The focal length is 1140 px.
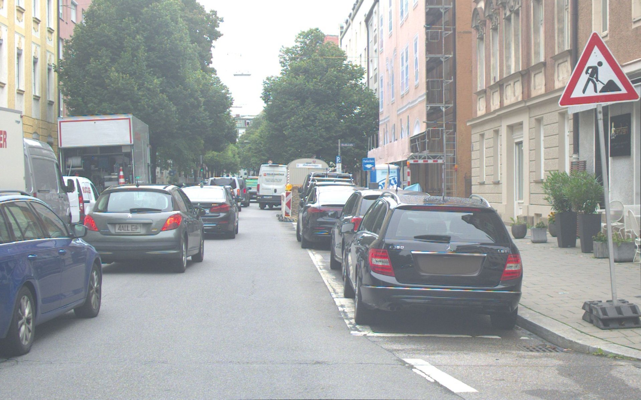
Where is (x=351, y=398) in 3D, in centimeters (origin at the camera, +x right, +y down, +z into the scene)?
(24, 145, 825)

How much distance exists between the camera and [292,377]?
9.10 metres

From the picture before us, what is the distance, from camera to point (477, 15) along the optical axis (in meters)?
47.1

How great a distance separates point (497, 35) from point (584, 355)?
1219 inches

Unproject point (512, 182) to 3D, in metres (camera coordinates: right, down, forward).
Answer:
(6.48, -0.46, 38.17)

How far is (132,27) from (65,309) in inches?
1918

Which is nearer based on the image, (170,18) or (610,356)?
(610,356)

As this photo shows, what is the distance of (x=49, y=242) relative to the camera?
11.2 metres

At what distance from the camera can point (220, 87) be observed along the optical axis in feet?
197

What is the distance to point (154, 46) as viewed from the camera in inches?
2210

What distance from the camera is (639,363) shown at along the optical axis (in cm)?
1007

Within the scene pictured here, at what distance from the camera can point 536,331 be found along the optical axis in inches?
488

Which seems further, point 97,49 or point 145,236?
point 97,49

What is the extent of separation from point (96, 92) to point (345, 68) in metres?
21.7

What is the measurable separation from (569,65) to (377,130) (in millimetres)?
42963

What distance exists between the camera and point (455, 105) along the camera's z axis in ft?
154

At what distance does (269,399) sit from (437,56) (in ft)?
130

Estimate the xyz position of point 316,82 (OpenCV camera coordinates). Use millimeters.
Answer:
(-126, -7205, 73028)

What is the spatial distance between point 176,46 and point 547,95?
2825 centimetres

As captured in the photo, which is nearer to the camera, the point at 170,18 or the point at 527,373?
the point at 527,373

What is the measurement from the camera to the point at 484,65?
4333 cm

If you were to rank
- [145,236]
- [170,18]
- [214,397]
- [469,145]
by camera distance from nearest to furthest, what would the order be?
[214,397] → [145,236] → [469,145] → [170,18]

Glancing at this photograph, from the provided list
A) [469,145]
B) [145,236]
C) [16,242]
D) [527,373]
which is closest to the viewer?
[527,373]
